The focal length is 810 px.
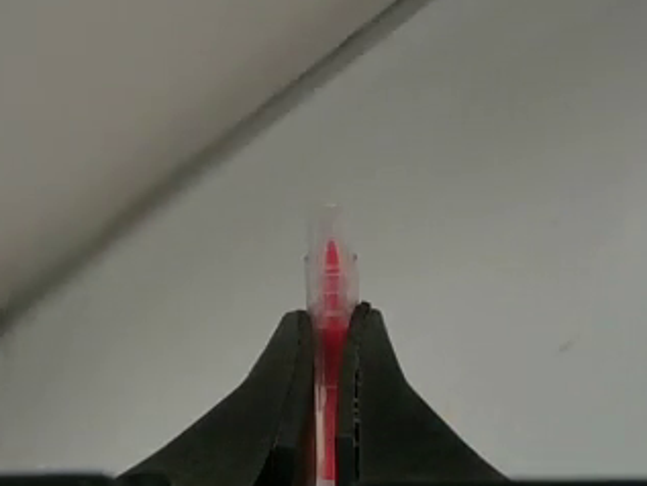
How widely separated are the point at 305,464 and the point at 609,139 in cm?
33.9

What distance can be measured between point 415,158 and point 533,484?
44.8cm

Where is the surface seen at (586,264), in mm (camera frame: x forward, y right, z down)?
(388, 129, 10)

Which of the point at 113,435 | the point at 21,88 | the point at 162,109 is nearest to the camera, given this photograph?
the point at 21,88

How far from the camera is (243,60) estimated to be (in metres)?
0.56

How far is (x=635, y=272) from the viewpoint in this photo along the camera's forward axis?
370 millimetres

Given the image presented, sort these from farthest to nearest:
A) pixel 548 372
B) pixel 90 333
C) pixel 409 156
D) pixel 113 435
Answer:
1. pixel 90 333
2. pixel 113 435
3. pixel 409 156
4. pixel 548 372

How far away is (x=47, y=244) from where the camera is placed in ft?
2.48

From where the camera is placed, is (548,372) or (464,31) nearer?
(548,372)

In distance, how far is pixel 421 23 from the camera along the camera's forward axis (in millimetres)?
487

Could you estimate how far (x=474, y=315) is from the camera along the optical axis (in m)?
0.43

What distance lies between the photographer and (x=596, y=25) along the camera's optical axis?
1.314 feet

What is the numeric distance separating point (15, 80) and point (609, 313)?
396 mm

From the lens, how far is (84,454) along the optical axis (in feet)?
2.27

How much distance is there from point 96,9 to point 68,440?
1.302 feet

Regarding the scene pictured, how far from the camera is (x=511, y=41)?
43.8cm

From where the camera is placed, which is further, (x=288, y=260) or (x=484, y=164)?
(x=288, y=260)

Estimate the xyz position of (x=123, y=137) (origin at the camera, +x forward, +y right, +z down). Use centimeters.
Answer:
(62.1, -15.1, -8.0)

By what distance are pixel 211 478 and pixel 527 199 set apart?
0.36 meters

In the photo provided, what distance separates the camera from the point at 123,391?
664mm

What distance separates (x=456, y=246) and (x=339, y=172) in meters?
0.11

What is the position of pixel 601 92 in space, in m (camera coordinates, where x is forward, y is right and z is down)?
(0.395, 0.139, -0.075)

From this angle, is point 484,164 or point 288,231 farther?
point 288,231
